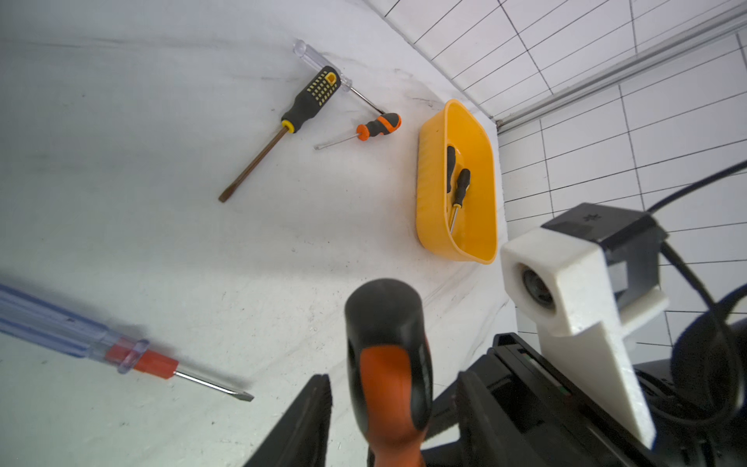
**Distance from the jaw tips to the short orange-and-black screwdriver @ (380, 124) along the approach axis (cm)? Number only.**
32.1

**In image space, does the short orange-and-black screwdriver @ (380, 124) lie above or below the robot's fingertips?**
above

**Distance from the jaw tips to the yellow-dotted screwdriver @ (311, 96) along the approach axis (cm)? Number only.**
25.1

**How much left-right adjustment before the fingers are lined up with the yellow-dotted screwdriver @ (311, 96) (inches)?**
left by 3.1

